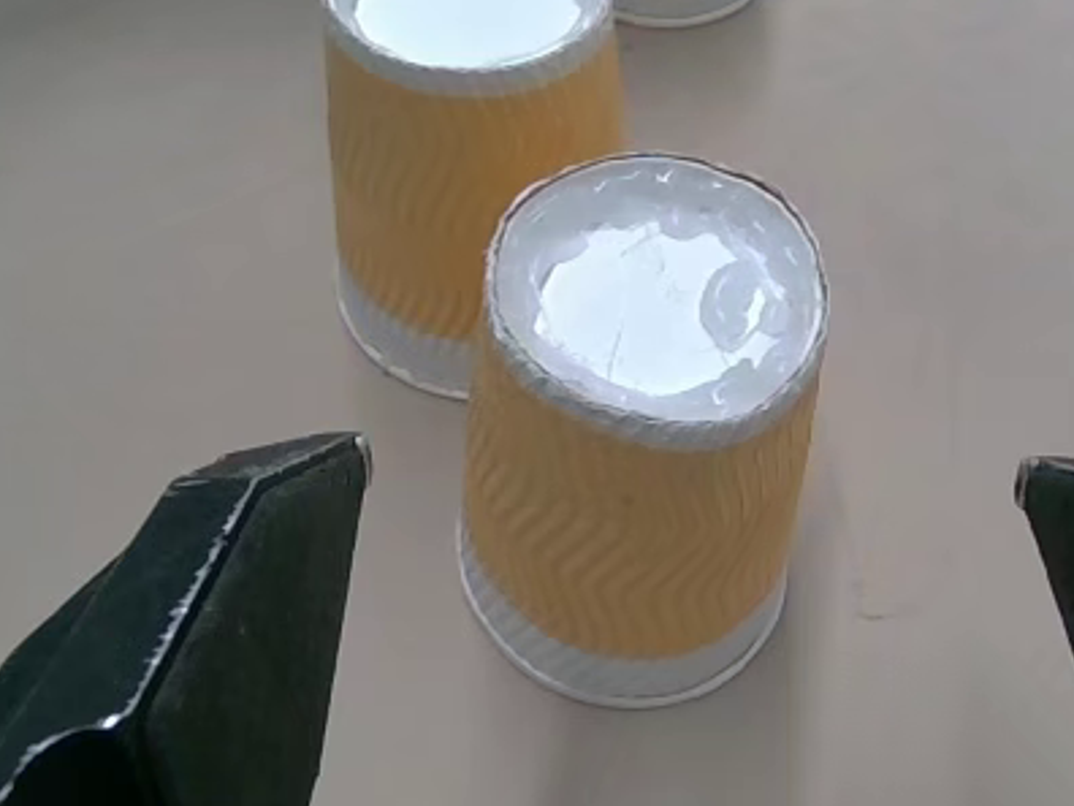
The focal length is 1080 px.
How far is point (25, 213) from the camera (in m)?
0.27
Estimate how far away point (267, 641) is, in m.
0.07
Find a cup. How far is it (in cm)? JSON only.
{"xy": [475, 82], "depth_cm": 19.5}
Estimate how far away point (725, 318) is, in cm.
17.0
